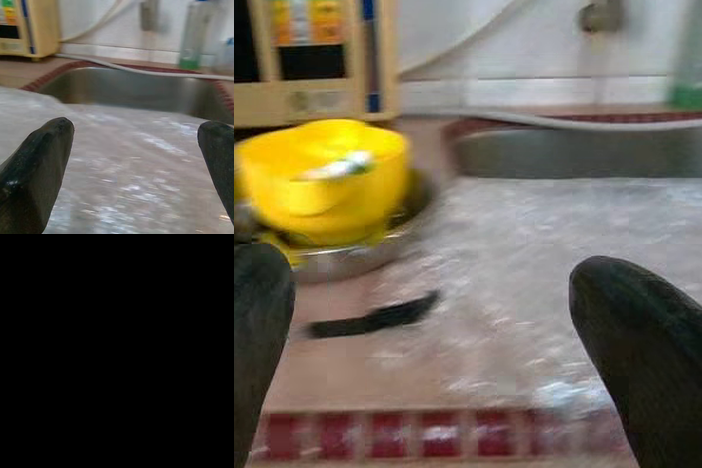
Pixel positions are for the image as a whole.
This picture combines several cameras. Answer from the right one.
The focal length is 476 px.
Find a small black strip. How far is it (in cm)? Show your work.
Pixel: (373, 316)
Opposite edges: (310, 337), (438, 302)
Span in pixels = sqrt((438 - 310)**2 + (337 - 302)**2) = 133 px
Real span ~ 6.3 cm
Depth = focal length * real span / span in pixels = 476 * 6.3 / 133 = 22.5 cm
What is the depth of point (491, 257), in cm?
23.9
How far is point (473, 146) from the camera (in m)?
0.584
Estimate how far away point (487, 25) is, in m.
0.610
